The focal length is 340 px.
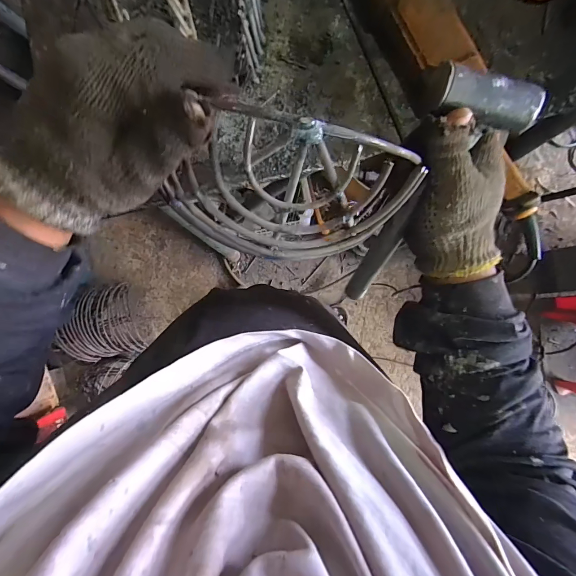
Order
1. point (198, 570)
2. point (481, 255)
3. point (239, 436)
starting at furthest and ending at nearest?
point (481, 255) > point (239, 436) > point (198, 570)

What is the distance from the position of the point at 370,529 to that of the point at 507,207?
0.36 m

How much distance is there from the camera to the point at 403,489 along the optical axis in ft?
0.59

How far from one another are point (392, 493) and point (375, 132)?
1.249 feet

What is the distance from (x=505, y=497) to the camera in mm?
245

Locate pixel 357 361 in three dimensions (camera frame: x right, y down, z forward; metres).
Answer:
(0.054, 0.058, 0.265)

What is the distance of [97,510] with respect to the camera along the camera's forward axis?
12.9cm

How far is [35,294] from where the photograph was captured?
0.727ft

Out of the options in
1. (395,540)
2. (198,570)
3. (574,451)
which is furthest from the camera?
(574,451)

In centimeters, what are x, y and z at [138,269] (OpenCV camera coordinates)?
(-58.7, -7.1, 132.4)

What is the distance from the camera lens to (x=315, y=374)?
266mm

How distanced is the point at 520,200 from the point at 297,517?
371mm

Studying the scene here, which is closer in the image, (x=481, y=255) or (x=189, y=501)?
(x=189, y=501)

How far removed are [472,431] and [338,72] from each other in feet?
1.38

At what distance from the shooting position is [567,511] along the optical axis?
0.736 feet

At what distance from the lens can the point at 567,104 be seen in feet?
1.29

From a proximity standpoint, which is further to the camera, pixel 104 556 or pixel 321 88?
pixel 321 88

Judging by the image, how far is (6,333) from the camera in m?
0.23

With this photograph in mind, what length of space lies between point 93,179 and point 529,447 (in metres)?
0.36

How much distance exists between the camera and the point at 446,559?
0.489 feet

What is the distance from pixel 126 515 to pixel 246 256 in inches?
46.12

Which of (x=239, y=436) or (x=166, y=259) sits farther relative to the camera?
(x=166, y=259)

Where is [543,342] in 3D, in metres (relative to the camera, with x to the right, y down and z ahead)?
(0.960, 0.203, 1.264)
